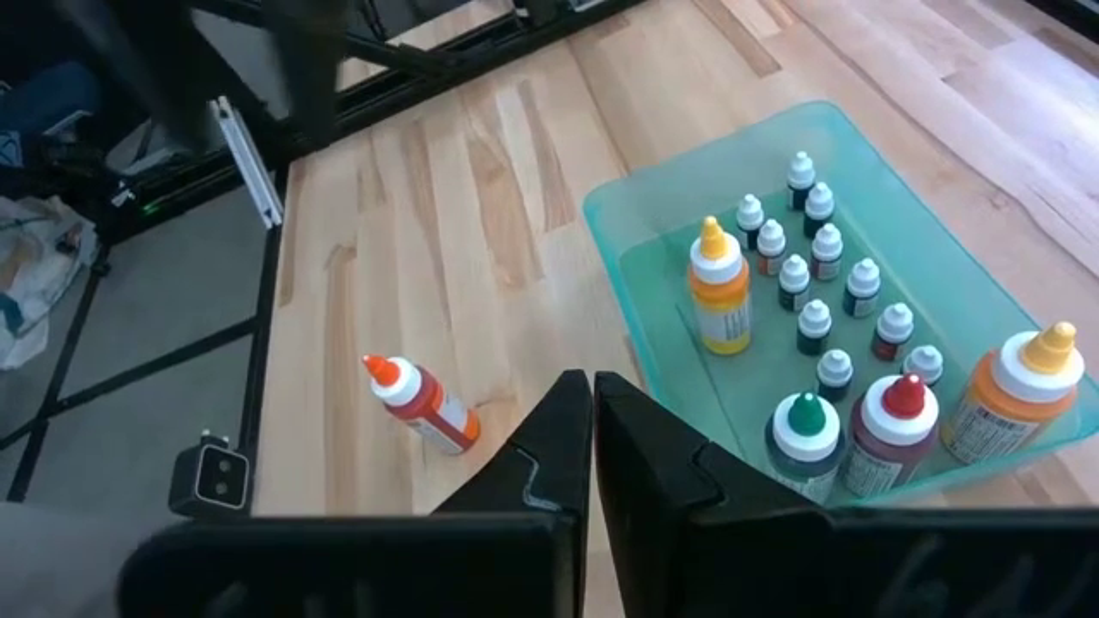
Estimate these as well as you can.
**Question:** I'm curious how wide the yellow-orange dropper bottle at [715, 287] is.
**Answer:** approx. 3.3 cm

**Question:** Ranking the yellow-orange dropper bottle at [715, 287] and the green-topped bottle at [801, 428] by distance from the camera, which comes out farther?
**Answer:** the yellow-orange dropper bottle

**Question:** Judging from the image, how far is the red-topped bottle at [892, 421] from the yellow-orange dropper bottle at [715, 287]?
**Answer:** approx. 11.3 cm

